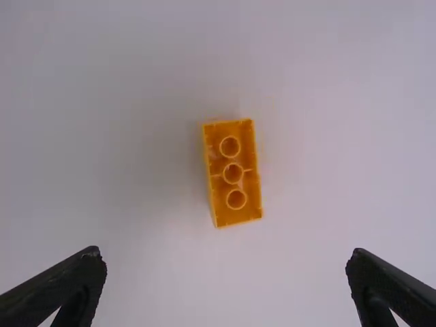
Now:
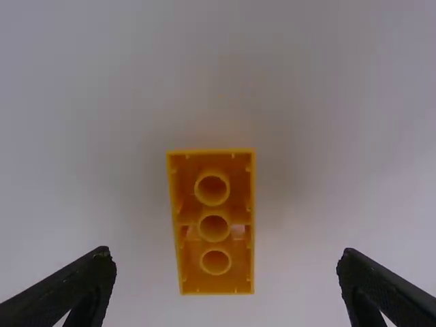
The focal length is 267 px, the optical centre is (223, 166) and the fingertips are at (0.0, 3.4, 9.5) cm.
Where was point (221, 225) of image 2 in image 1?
[238, 171]
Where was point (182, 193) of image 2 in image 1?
[212, 151]
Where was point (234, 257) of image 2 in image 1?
[248, 194]
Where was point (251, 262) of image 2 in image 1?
[258, 195]
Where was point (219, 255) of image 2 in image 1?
[238, 194]
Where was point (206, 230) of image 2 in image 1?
[228, 176]
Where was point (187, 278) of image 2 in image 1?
[218, 215]
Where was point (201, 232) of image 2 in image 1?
[226, 178]
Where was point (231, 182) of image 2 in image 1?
[241, 140]
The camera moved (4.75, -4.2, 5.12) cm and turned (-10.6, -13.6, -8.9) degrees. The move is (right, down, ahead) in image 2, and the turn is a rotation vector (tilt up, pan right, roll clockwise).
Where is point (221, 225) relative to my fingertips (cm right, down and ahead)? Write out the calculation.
In image 1: (238, 171)
Lens distortion: small
Corrected for the turn = (238, 171) rotated by (10.6, 13.6, 8.9) degrees = (307, 128)
Parallax in y = 128 - 225 = -97 px
Pixels from centre = 128 - 166 = -38 px
Depth = (focal length × move down - pixels from centre × move ahead) / parallax = (267 × (-4.2) - (-38) × 5.12) / (-97) = (-1121.4 - (-194.56)) / (-97) = -926.84 / (-97) = 9.6 cm
Right of the camera = (x - centre x) × depth / focal length = (221 - 223) × 9.6 / 267 = -0.1 cm
Down from the camera = (y - centre y) × depth / focal length = (225 - 166) × 9.6 / 267 = 2.1 cm
Offset = (right, down, depth) - fingertips = (-0.1, 2.1, 9.6) - (0.0, 3.4, 9.5) = (-0.1, -1.3, 0.1) cm
Would closing now pinch that exact spot? maybe
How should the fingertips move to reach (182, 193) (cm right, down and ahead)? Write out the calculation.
In image 1: (212, 151)
Lens distortion: small
Corrected for the turn = (212, 151) rotated by (10.6, 13.6, 8.9) degrees = (283, 103)
Parallax in x = 283 - 182 = 101 px
Pixels from centre = 283 - 223 = 60 px
Depth = (focal length × move right - pixels from centre × move ahead) / parallax = (267 × 4.75 - 60 × 5.12) / 101 = (1268.25 - 307.2) / 101 = 961.05 / 101 = 9.5 cm
Right of the camera = (x - centre x) × depth / focal length = (182 - 223) × 9.5 / 267 = -1.5 cm
Down from the camera = (y - centre y) × depth / focal length = (193 - 166) × 9.5 / 267 = 1.0 cm
Offset = (right, down, depth) - fingertips = (-1.5, 1.0, 9.5) - (0.0, 3.4, 9.5) = (-1.5, -2.4, 0.0) cm
Would closing now pinch that exact spot? no
